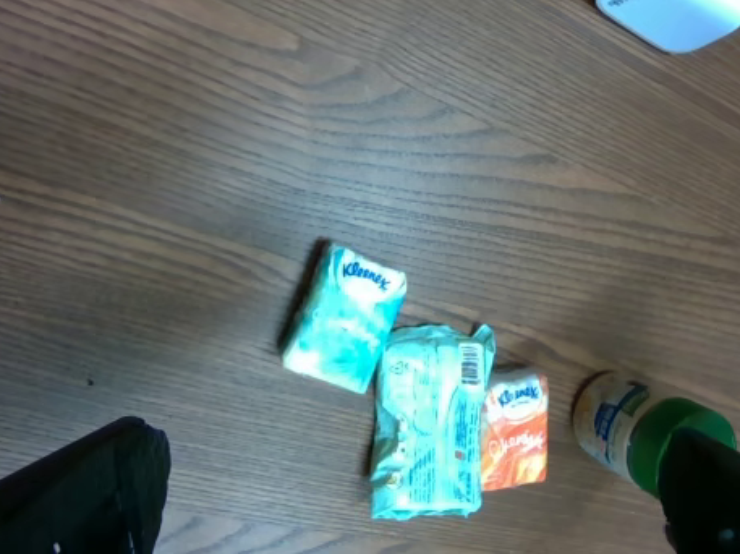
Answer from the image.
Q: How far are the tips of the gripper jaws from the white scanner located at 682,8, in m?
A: Around 0.354 m
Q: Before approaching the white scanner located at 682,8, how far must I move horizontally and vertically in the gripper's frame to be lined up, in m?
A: 0.175 m right / 0.071 m up
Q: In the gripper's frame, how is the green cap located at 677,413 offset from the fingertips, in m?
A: 0.160 m right / 0.144 m down / 0.168 m forward
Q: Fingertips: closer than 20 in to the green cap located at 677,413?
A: Yes
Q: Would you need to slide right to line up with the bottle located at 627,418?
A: Yes
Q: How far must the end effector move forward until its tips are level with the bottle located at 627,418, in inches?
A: Around 7.2 in
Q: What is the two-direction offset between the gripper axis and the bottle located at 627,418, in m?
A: 0.139 m right / 0.162 m down
